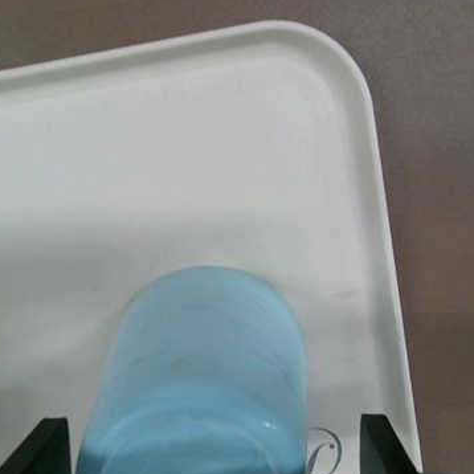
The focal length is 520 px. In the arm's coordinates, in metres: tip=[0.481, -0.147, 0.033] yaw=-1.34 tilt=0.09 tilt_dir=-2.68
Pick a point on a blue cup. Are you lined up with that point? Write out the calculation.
Blue cup: at (193, 452)
Spot straight below the gripper: (216, 427)
Error right in the image ≈ -0.002 m
Error up in the image ≈ 0.022 m, after correcting for the viewing angle (in raw pixels, the point is below the landing spot)
Image right, in the arm's axes = (cos(yaw), sin(yaw)) = (cos(-1.34), sin(-1.34)) = (0.229, -0.973)
Image up, in the arm's axes = (-sin(yaw), cos(yaw)) = (0.973, 0.229)
Move = error right × image right + error up × image up = -0.002 × (0.229, -0.973) + 0.022 × (0.973, 0.229) = (0.021, 0.007) m
New position = tip + move = (0.481, -0.147) + (0.021, 0.007) = (0.502, -0.140) m
Distance to move = √(0.021² + 0.007²) = 0.022 m
Lined up (within 0.02 m)? 0.022 ≥ 0.02, so no
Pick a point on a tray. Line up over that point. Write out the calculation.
Tray: at (1, 207)
Spot straight below the gripper: (216, 427)
Error right in the image ≈ -0.079 m
Error up in the image ≈ 0.068 m
Image right, in the arm's axes = (cos(yaw), sin(yaw)) = (cos(-1.34), sin(-1.34)) = (0.229, -0.973)
Image up, in the arm's axes = (-sin(yaw), cos(yaw)) = (0.973, 0.229)
Move = error right × image right + error up × image up = -0.079 × (0.229, -0.973) + 0.068 × (0.973, 0.229) = (0.048, 0.092) m
New position = tip + move = (0.481, -0.147) + (0.048, 0.092) = (0.529, -0.055) m
Distance to move = √(0.048² + 0.092²) = 0.104 m
Lined up before moving (within 0.02 m)? 0.104 ≥ 0.02, so no
